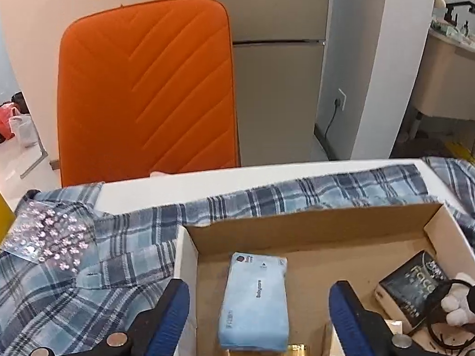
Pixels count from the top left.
**If the photo were rotated a quarter turn counterclockwise, would the orange chair at (148,90) end up nearer the bottom or top?**
Bottom.

**If this image were rotated 180 degrees, on which side of the light blue tissue pack at (254,303) would the orange chair at (148,90) be, left or right?**
Right.

**Relative to the light blue tissue pack at (254,303), does the orange chair at (148,90) belong to the background or the foreground of the shot?**
The background.

